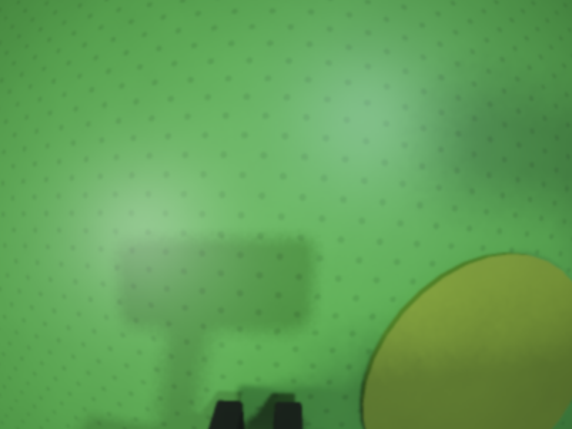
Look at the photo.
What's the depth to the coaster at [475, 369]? 10.7 cm
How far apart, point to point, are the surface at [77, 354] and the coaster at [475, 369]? 15.0 cm
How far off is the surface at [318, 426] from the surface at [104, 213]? 10.8 cm
